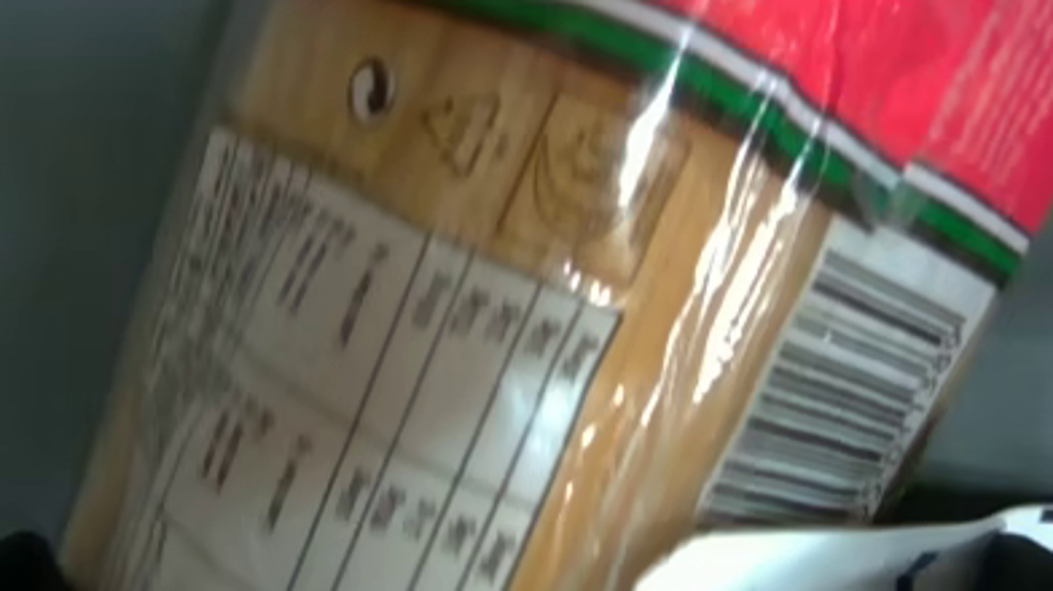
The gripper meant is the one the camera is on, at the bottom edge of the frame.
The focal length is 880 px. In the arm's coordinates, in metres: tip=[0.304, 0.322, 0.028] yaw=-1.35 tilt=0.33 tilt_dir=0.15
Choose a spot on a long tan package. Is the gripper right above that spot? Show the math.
Long tan package: pixel (672, 55)
Going straight down, the gripper lands at: (491, 555)
Offset right in the image ≈ 0.011 m
Offset up in the image ≈ 0.053 m
Image right, in the arm's axes = (cos(yaw), sin(yaw)) = (cos(-1.35), sin(-1.35)) = (0.219, -0.976)
Image up, in the arm's axes = (-sin(yaw), cos(yaw)) = (0.976, 0.219)
Move = offset right × image right + offset up × image up = 0.011 × (0.219, -0.976) + 0.053 × (0.976, 0.219) = (0.054, 0.001) m
Goal = tip + move = (0.304, 0.322) + (0.054, 0.001) = (0.358, 0.323) m
Length of the move = √(0.054² + 0.001²) = 0.054 m
Lined up (within 0.02 m)? 0.054 ≥ 0.02, so no
